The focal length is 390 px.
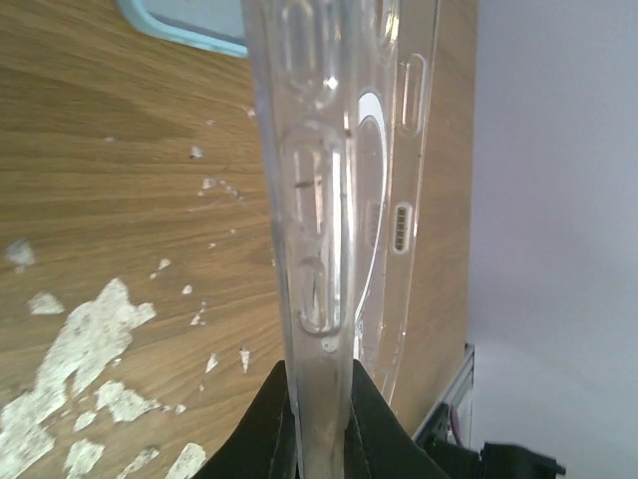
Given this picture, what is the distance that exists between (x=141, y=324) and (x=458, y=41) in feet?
1.816

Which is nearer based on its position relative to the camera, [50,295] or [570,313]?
[50,295]

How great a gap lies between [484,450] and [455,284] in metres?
0.233

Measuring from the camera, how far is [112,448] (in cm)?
15.4

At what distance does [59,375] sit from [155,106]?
0.108m

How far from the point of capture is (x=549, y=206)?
2.125 feet

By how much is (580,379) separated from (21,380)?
0.784 meters

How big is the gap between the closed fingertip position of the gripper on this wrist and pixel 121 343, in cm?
9.9

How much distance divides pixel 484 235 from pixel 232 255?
24.07 inches

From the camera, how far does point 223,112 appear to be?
191 mm

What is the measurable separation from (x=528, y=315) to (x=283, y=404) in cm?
73.1

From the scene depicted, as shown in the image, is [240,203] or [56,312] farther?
[240,203]

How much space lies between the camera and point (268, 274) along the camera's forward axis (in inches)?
8.97

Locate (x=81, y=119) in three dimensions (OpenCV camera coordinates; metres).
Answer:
(-0.083, -0.044, 0.137)

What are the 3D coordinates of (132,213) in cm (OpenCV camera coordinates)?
(-7.4, -1.2, 15.5)

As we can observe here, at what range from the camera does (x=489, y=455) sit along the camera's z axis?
0.452 meters

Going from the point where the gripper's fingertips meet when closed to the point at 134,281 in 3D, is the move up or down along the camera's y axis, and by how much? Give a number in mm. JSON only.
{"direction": "up", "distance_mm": 19}

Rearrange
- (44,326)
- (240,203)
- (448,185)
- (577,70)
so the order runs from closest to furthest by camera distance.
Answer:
(44,326), (240,203), (448,185), (577,70)

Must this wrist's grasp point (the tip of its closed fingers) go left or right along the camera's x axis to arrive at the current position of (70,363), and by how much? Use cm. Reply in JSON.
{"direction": "left", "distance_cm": 8.9}

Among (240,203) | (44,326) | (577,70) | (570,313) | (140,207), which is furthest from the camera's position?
(570,313)

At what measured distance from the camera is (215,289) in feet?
0.637

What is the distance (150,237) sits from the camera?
0.162 meters

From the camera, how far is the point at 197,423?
18.9cm

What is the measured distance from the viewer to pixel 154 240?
164mm

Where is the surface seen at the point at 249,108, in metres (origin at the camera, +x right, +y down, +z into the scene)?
(-0.036, -0.072, 0.207)

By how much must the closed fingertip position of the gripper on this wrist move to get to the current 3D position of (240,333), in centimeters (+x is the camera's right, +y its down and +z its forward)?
(-4.2, 1.4, 11.6)

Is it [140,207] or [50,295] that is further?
[140,207]
